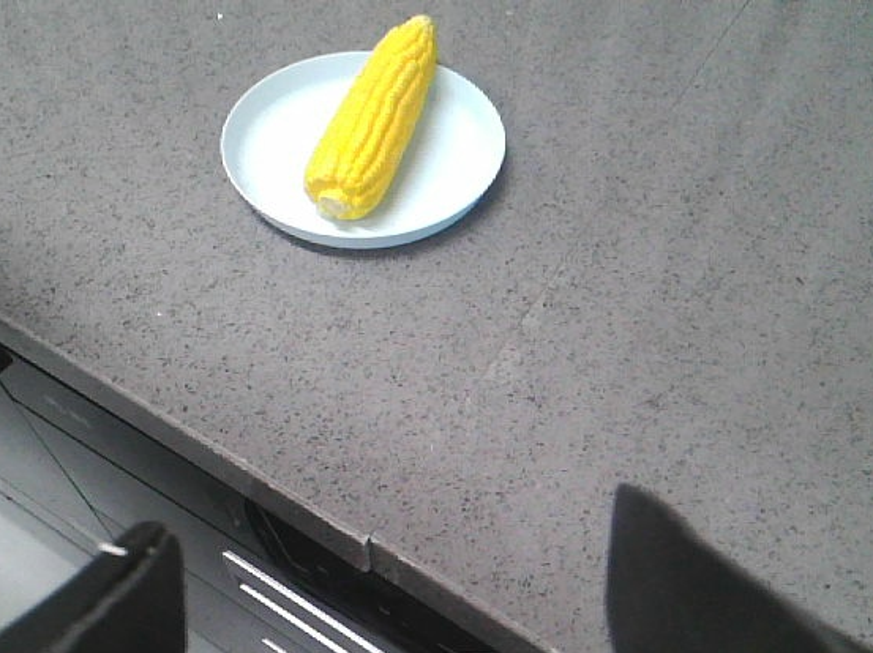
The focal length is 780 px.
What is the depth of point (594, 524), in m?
0.370
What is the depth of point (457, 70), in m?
0.582
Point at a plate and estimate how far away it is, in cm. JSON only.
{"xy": [275, 125], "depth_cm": 53.4}
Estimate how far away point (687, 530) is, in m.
0.105
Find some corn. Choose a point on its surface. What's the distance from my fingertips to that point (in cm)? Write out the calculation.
Where the fingertips would meet: at (404, 573), depth ≈ 11.7 cm
Corn: at (363, 142), depth ≈ 46.2 cm
Forward = object depth − fingertip depth = 46.2 − 11.7 = 34.5 cm
Right of the fingertips ≈ -1.5 cm
Down from the fingertips ≈ -16.1 cm
Straight-line distance = √(forward² + right² + down²) = √(34.5² + (-1.5)² + (-16.1)²) = 38.1 cm
